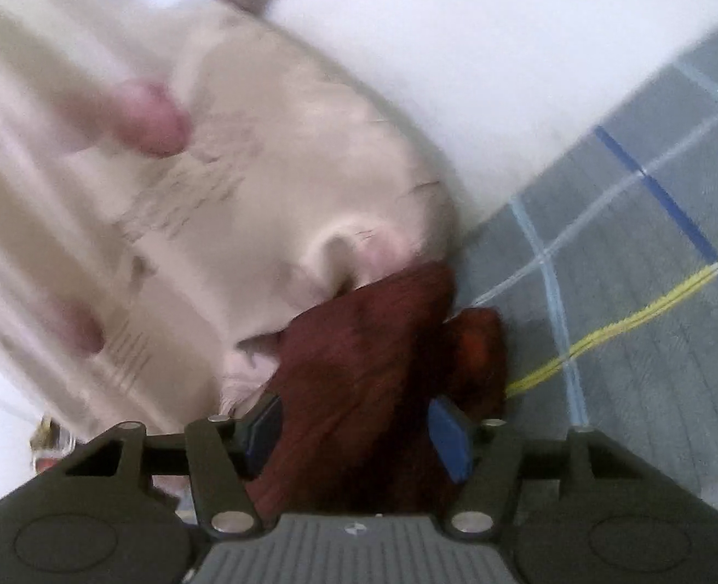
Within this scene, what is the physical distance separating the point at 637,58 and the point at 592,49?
0.044 meters

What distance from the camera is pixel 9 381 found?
1.273 m

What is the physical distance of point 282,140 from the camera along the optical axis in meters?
0.395

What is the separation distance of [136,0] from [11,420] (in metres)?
1.814

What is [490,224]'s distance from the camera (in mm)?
368

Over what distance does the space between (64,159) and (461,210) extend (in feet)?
1.497

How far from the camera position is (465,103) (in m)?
0.334

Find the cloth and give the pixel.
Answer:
(360, 379)

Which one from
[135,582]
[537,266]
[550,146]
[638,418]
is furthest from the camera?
[550,146]

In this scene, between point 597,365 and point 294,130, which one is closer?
point 597,365

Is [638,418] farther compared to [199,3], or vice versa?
[199,3]

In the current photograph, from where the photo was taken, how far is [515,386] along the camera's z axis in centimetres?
23.2

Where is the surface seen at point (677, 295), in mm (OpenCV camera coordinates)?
(159, 0, 160)

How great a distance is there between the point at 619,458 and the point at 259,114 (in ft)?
1.348

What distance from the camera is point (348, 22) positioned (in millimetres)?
313

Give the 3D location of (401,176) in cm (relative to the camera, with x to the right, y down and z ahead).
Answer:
(3.8, -10.3, 35.7)

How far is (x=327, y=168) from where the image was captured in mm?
393

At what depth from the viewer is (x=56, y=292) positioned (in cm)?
54.8
